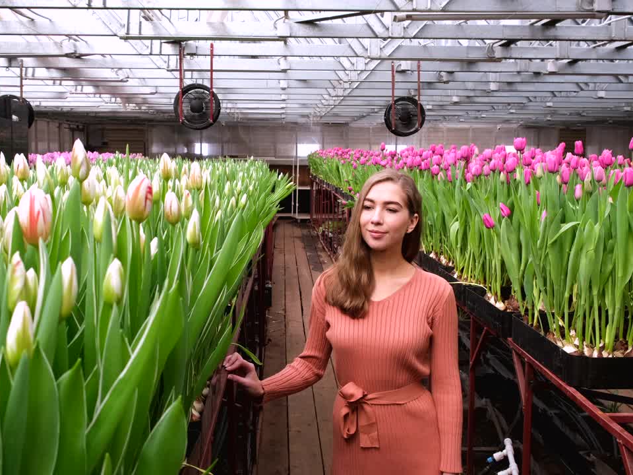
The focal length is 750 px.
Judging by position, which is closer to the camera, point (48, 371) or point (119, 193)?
point (48, 371)

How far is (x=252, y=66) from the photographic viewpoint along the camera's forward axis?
1050 centimetres

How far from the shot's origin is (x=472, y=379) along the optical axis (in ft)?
7.83

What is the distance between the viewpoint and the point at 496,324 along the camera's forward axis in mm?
2177

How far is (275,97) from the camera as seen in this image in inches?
608

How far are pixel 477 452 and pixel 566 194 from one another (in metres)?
1.25

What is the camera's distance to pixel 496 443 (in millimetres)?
3097

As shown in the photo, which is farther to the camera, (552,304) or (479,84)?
(479,84)

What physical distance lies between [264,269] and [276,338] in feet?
2.73

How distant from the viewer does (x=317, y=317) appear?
177 cm

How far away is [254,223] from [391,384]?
1.56 feet

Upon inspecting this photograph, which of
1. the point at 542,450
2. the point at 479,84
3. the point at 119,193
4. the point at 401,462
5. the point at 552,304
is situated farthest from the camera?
the point at 479,84

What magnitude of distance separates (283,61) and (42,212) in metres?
10.1

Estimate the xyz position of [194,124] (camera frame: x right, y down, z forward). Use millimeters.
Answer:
(-1161, -1074, 7077)

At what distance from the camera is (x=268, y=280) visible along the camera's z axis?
5304 millimetres

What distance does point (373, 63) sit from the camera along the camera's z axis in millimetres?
10542

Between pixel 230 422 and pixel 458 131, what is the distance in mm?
22629

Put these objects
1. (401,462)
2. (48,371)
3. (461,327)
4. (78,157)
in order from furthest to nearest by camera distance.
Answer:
(461,327)
(401,462)
(78,157)
(48,371)

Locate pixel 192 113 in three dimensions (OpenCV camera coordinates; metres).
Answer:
(-1.19, -1.19, 7.15)

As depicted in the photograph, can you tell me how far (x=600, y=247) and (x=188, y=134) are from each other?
2151 cm

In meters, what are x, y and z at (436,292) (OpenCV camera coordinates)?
(0.26, 0.12, 1.65)

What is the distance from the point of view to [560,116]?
19366mm
